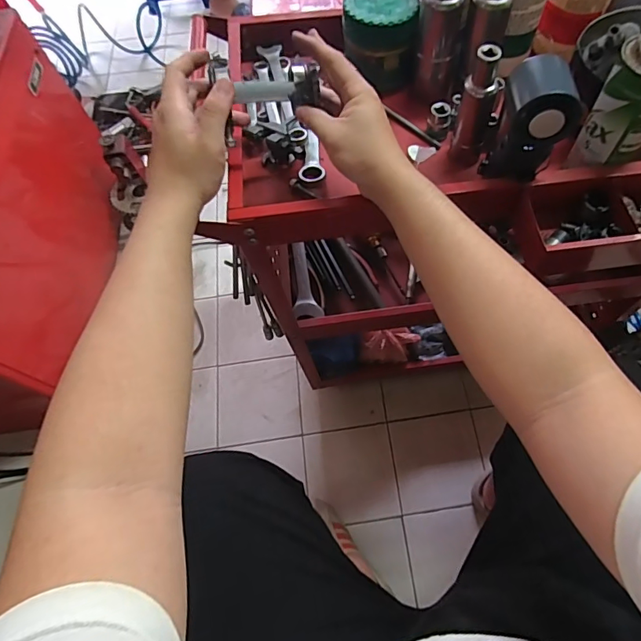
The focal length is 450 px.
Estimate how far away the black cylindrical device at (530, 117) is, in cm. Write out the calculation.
Edge pixels: (557, 55), (519, 181)
True size ~ 12.9 cm
Size in pixels = sqrt((557 - 519)**2 + (181 - 55)**2) = 132 px
Depth = focal length * true size / size in pixels = 450 * 12.9 / 132 = 44.0 cm
